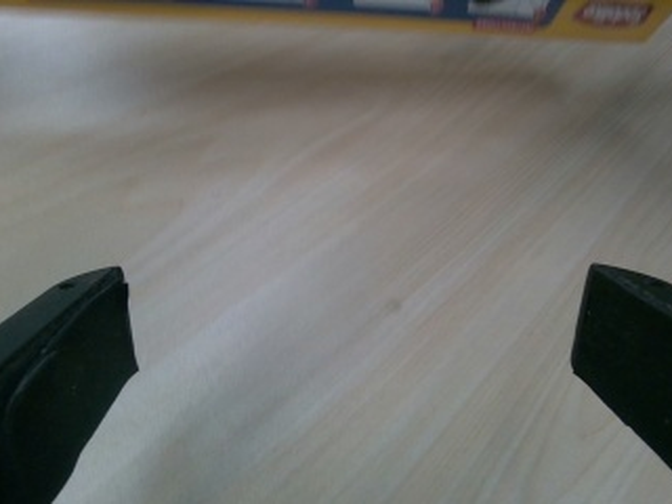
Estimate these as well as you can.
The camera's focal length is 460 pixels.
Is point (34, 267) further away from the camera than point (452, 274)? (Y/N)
N

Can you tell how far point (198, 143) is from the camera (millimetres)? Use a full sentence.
In this image, the depth of point (198, 143) is roughly 196 mm.

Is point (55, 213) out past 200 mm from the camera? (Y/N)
N

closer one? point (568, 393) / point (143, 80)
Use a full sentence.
For point (568, 393) versus point (143, 80), closer to the camera is point (568, 393).

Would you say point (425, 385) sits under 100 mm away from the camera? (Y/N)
N

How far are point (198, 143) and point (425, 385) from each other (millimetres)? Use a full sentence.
Between point (198, 143) and point (425, 385), the distance is 136 mm.

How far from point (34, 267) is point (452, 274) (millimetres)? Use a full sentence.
Measured point to point, point (452, 274) and point (34, 267) are 159 mm apart.

